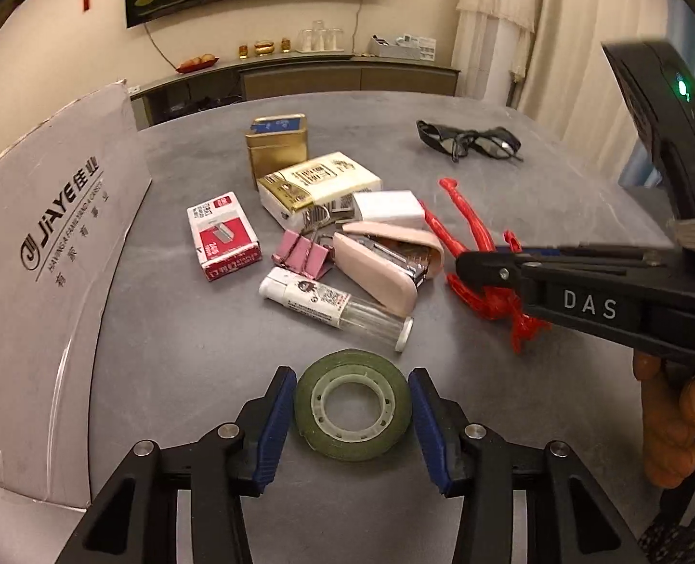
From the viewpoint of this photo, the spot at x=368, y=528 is 3.4 in away.
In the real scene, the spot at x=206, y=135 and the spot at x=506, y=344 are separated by 16.0 in, point to point.
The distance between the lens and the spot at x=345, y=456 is 4.0 in.
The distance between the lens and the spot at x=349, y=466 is 4.1 in.
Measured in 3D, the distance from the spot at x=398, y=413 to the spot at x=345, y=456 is 1.1 in.
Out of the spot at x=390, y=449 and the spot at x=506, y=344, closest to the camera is the spot at x=390, y=449.
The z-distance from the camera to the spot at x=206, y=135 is 13.0 in.
